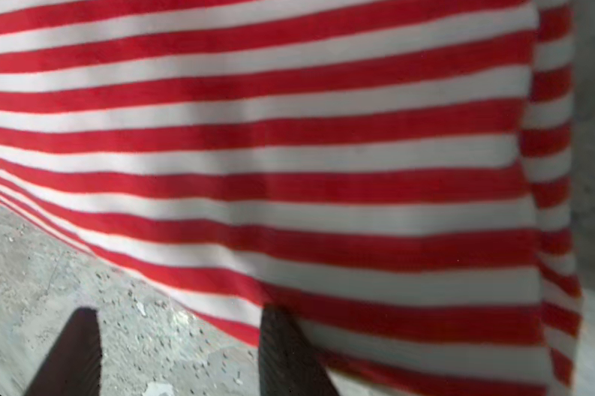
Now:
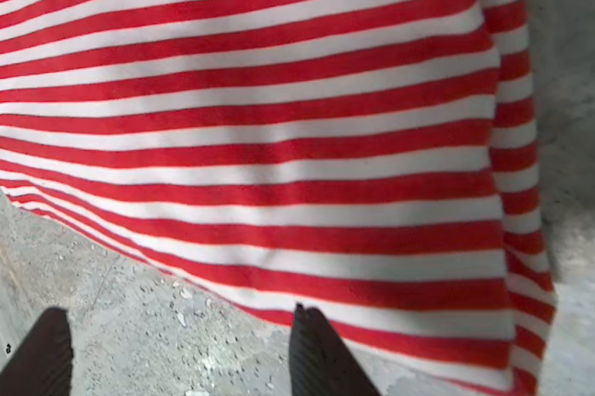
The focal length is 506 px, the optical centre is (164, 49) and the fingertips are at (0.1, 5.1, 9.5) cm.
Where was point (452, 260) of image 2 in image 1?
[469, 279]
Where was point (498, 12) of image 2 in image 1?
out of view
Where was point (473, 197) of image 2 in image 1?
[498, 199]
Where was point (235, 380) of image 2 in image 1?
[201, 374]
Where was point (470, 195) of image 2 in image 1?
[493, 196]
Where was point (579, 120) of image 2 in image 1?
out of view
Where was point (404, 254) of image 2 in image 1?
[405, 270]
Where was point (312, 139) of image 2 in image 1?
[290, 122]
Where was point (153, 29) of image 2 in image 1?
out of view
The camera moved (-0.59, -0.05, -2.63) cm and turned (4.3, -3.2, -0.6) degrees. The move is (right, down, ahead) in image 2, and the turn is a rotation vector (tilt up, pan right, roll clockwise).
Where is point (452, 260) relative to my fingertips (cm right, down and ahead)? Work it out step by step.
In image 1: (469, 279)
Lens distortion: small
Corrected for the turn = (469, 279) rotated by (-4.3, 3.2, 0.6) degrees = (519, 340)
Parallax in y = 340 − 260 = 80 px
Pixels from centre = 340 − 49 = 291 px
Depth = (focal length × move down − pixels from centre × move ahead) ÷ parallax = (506 × (-0.05) − 291 × (-2.63)) ÷ 80 = (-25.3 − (-765.33)) ÷ 80 = 740.03 ÷ 80 = 9.3 cm
Right of the camera ≈ 5.3 cm
Down from the camera ≈ 3.6 cm
From the fingertips = (right, down, depth) − fingertips = (5.3, 3.6, 9.3) − (0.1, 5.1, 9.5) = (5.2, -1.5, -0.2) cm
If I closed now, would that point be between the fingertips? no
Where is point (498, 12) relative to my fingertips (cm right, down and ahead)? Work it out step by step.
In image 1: out of view, so can't triangulate
Depth by eye ≈ 10.0 cm
Right of the camera = (x − centre x) × depth ÷ focal length = (498 − 164) × 10.0 ÷ 506 = 6.6 cm
Down from the camera = (y − centre y) × depth ÷ focal length = (12 − 49) × 10.0 ÷ 506 = -0.7 cm
From the fingertips = (right, down, depth) − fingertips = (6.6, -0.7, 10.0) − (0.1, 5.1, 9.5) = (6.5, -5.8, 0.5) cm
If I closed now, would that point be between the fingertips? no
